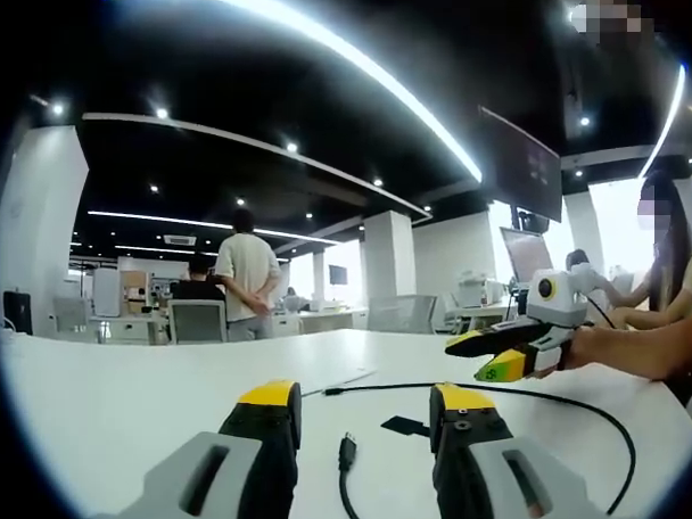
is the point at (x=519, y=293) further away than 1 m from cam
No.
